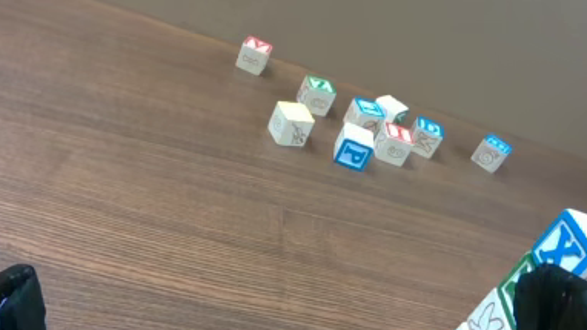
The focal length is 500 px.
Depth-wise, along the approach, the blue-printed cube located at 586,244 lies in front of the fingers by 9.4 cm.
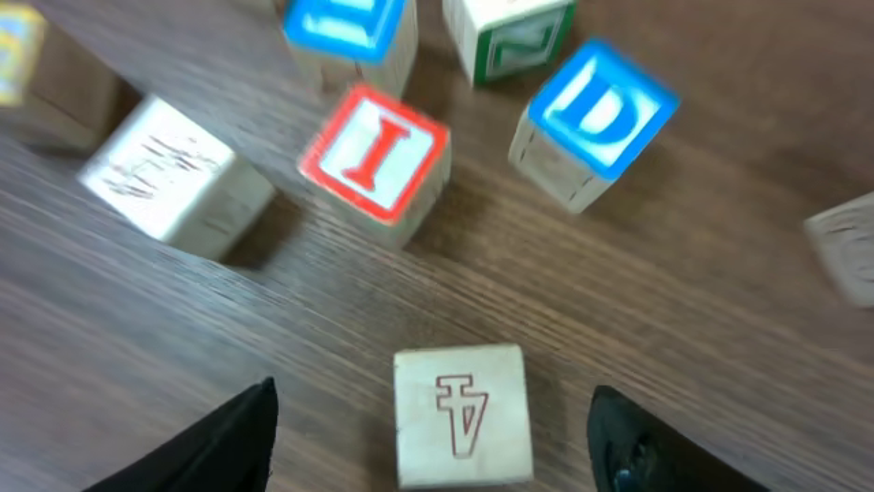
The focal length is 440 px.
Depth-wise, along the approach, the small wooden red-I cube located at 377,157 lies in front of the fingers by 4.1 cm.
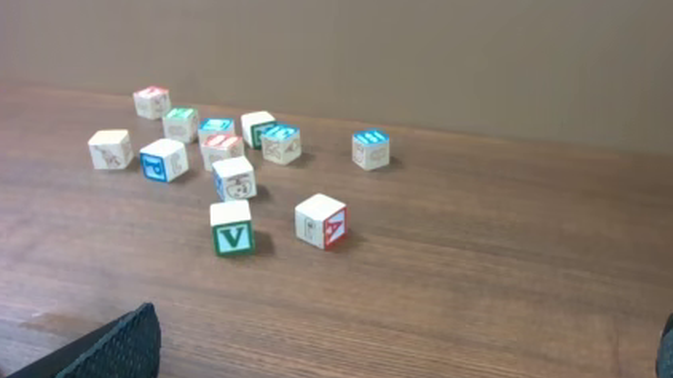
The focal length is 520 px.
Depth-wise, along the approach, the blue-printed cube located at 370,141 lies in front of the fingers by 40.8 cm.
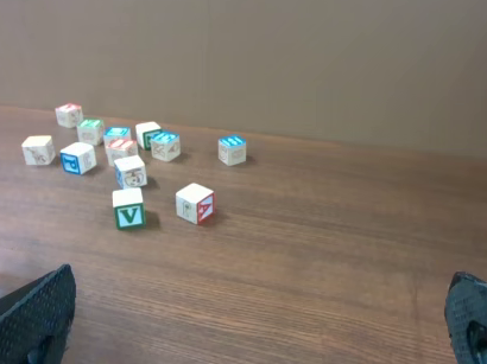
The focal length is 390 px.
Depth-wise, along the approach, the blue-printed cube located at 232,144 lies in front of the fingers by 40.7 cm.
